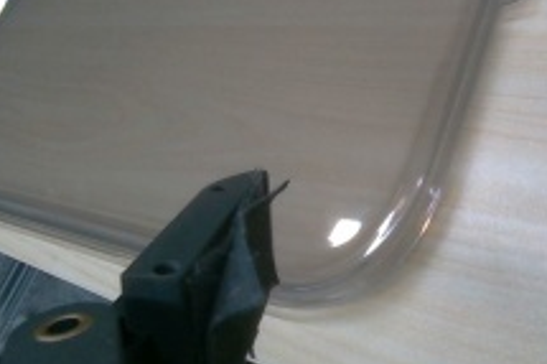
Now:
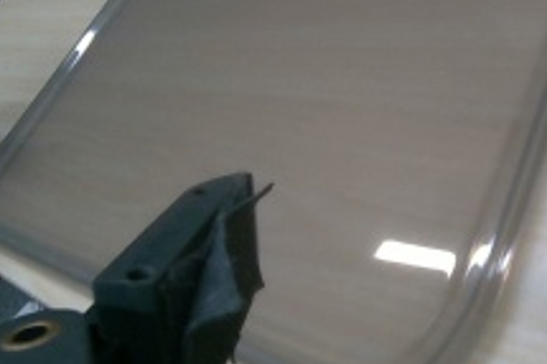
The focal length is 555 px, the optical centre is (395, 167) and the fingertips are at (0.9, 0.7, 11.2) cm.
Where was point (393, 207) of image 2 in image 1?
[337, 117]
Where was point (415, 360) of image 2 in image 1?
[363, 250]
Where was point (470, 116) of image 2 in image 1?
[413, 28]
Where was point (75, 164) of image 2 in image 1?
[11, 110]
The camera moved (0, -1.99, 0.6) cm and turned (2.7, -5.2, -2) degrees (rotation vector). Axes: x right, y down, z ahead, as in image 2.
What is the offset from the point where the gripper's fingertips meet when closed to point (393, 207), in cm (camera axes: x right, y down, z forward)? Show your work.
In image 1: (337, 117)
Lens distortion: small
With the camera's turn undone = (337, 117) rotated by (-2.7, 5.2, 2) degrees = (389, 142)
Disparity in y = 142 - 207 = -65 px
Pixels from centre = 142 - 167 = -25 px
Depth = (focal length · move down - pixels from centre · move ahead) / disparity = (555 · (-1.99) - (-25) · 0.6) / (-65) = (-1104.45 - (-15)) / (-65) = -1089.45 / (-65) = 16.8 cm
Right of the camera = (x - centre x) · depth / focal length = (393 - 395) · 16.8 / 555 = -0.1 cm
Down from the camera = (y - centre y) · depth / focal length = (207 - 167) · 16.8 / 555 = 1.2 cm
Offset = (right, down, depth) - fingertips = (-0.1, 1.2, 16.8) - (0.9, 0.7, 11.2) = (-1.0, 0.5, 5.6) cm
Would closing now pinch that exact spot? no
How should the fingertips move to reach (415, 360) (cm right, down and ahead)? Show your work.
In image 1: (363, 250)
Lens distortion: small
With the camera's turn undone = (363, 250) rotated by (-2.7, 5.2, 2) degrees = (410, 277)
Disparity in y = 277 - 360 = -83 px
Pixels from centre = 277 - 167 = 110 px
Depth = (focal length · move down - pixels from centre · move ahead) / disparity = (555 · (-1.99) - 110 · 0.6) / (-83) = (-1104.45 - 66) / (-83) = -1170.45 / (-83) = 14.1 cm
Right of the camera = (x - centre x) · depth / focal length = (415 - 395) · 14.1 / 555 = 0.5 cm
Down from the camera = (y - centre y) · depth / focal length = (360 - 167) · 14.1 / 555 = 4.9 cm
Offset = (right, down, depth) - fingertips = (0.5, 4.9, 14.1) - (0.9, 0.7, 11.2) = (-0.4, 4.2, 2.9) cm
Would closing now pinch that exact spot? no
